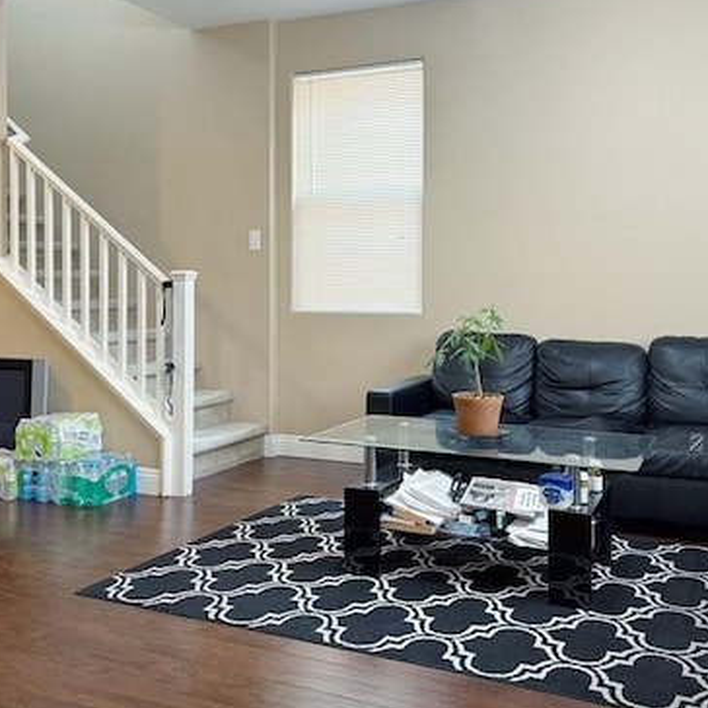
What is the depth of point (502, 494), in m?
3.129
